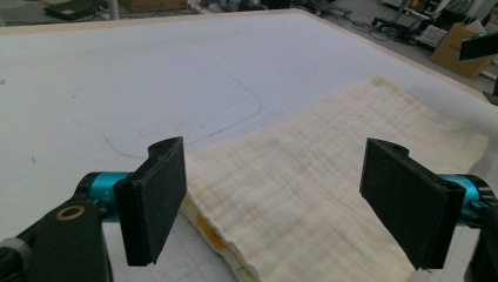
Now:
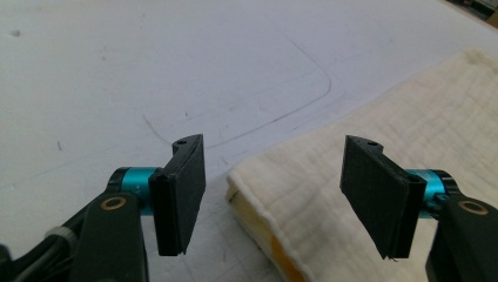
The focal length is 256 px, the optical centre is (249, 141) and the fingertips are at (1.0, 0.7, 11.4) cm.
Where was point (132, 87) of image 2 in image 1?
[96, 116]
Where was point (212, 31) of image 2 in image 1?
[165, 72]
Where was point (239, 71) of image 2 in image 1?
[185, 100]
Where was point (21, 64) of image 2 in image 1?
[4, 103]
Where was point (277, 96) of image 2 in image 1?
[215, 117]
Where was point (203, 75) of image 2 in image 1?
[155, 105]
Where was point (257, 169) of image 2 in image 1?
[198, 170]
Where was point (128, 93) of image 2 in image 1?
[92, 120]
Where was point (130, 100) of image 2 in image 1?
[94, 125]
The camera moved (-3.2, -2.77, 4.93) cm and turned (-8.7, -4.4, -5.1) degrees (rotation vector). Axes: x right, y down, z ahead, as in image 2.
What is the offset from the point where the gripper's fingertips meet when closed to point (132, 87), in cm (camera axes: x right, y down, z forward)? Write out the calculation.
Match in image 1: (96, 116)
Lens distortion: small
Corrected for the turn = (96, 116) rotated by (8.7, 4.4, 5.1) degrees = (122, 65)
Shift in y = 65 - 87 = -22 px
Pixels from centre = 65 - 141 = -76 px
Depth = (focal length · move down - pixels from centre · move ahead) / shift = (256 · (-2.77) - (-76) · 4.93) / (-22) = (-709.12 - (-374.68)) / (-22) = -334.44 / (-22) = 15.2 cm
Right of the camera = (x - centre x) · depth / focal length = (132 - 249) · 15.2 / 256 = -6.9 cm
Down from the camera = (y - centre y) · depth / focal length = (87 - 141) · 15.2 / 256 = -3.2 cm
From the fingertips = (right, down, depth) - fingertips = (-6.9, -3.2, 15.2) - (1.0, 0.7, 11.4) = (-7.9, -3.9, 3.8) cm
If I closed now, would that point be between the fingertips? no
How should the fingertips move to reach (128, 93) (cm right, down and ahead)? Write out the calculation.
Match in image 1: (92, 120)
Lens distortion: small
Corrected for the turn = (92, 120) rotated by (8.7, 4.4, 5.1) degrees = (118, 69)
Shift in y = 69 - 93 = -24 px
Pixels from centre = 69 - 141 = -72 px
Depth = (focal length · move down - pixels from centre · move ahead) / shift = (256 · (-2.77) - (-72) · 4.93) / (-24) = (-709.12 - (-354.96)) / (-24) = -354.16 / (-24) = 14.8 cm
Right of the camera = (x - centre x) · depth / focal length = (128 - 249) · 14.8 / 256 = -7.0 cm
Down from the camera = (y - centre y) · depth / focal length = (93 - 141) · 14.8 / 256 = -2.8 cm
From the fingertips = (right, down, depth) - fingertips = (-7.0, -2.8, 14.8) - (1.0, 0.7, 11.4) = (-8.0, -3.5, 3.4) cm
If I closed now, would that point be between the fingertips? no
